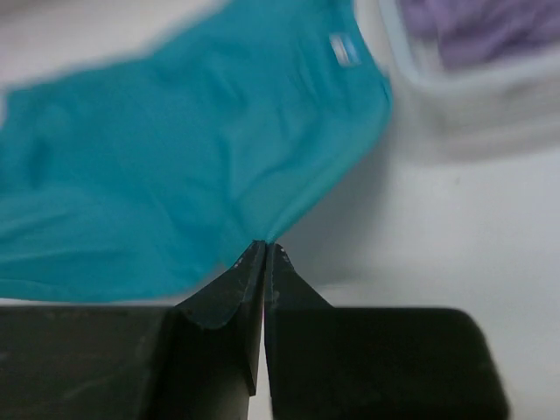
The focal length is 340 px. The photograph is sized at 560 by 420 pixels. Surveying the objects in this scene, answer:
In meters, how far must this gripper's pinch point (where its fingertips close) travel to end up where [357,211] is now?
0.24

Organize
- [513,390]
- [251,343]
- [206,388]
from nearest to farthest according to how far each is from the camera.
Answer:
[206,388]
[251,343]
[513,390]

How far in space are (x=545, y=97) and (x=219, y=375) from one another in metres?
0.42

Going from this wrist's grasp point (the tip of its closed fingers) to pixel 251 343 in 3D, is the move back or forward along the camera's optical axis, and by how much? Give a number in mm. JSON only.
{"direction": "back", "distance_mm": 45}

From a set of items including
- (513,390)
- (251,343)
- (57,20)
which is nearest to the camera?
(251,343)

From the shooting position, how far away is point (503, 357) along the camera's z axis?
0.31m

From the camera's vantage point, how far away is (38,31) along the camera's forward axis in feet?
1.97

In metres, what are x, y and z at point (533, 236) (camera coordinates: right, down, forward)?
(0.239, 0.020, 0.320)

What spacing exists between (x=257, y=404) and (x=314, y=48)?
15.46 inches

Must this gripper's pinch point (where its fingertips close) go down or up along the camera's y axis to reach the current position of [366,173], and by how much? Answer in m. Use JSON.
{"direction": "up", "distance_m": 0.063}

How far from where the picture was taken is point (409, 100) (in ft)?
1.25

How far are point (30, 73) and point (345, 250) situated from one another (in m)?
0.62

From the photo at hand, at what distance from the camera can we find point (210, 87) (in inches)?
15.57

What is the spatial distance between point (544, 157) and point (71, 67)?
0.67 metres

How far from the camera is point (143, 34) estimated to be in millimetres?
524

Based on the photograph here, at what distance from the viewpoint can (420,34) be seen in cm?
37.4

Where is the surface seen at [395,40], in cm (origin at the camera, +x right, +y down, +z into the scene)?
(12.2, -18.6, 36.1)

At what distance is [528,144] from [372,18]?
23.1 cm

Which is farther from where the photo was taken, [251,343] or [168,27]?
[168,27]

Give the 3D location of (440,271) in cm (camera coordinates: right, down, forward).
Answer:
(15.9, 5.6, 33.7)

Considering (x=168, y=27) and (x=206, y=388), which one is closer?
(x=206, y=388)

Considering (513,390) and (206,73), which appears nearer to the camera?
(513,390)

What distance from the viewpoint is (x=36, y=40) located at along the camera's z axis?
597 mm

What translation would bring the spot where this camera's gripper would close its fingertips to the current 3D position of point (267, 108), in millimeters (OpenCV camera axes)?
(-8, -132, 220)

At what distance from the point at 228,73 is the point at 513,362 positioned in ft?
1.35

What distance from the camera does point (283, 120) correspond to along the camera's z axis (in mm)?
358

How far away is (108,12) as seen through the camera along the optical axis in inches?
21.94
